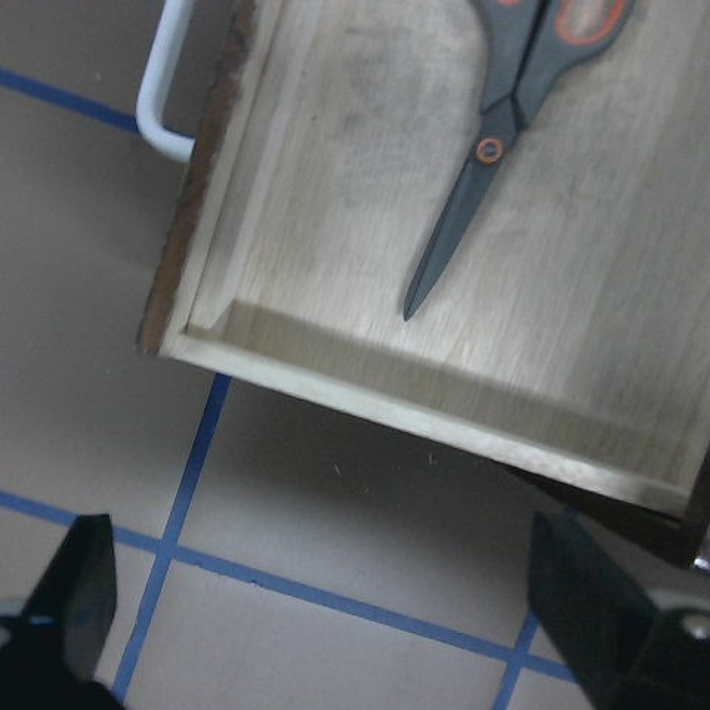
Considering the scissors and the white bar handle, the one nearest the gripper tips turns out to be the white bar handle.
